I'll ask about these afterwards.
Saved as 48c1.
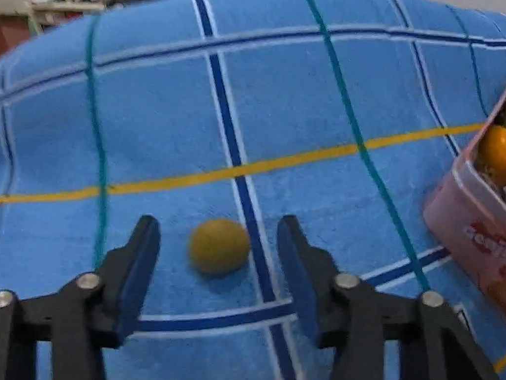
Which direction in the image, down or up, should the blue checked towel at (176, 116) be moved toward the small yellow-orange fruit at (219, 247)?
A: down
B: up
A: down
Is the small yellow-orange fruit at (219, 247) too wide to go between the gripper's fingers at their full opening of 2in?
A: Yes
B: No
B: No
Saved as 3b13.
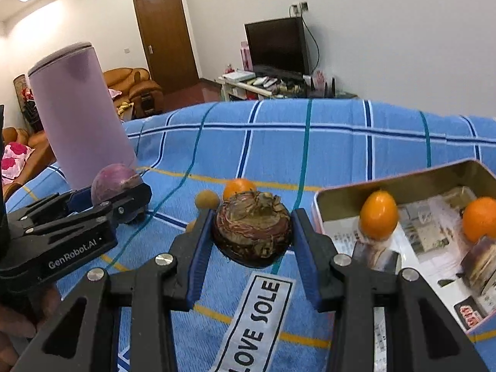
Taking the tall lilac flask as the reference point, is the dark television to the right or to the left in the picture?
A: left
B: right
B: right
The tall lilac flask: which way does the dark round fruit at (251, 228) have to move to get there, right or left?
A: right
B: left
B: left
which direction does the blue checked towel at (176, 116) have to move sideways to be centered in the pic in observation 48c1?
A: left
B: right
B: right
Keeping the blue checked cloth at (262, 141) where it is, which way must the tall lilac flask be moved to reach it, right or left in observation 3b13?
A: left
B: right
B: right
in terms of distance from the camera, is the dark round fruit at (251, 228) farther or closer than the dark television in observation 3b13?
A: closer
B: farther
A: closer
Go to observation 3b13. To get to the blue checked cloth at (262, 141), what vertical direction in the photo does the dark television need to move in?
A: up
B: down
B: down
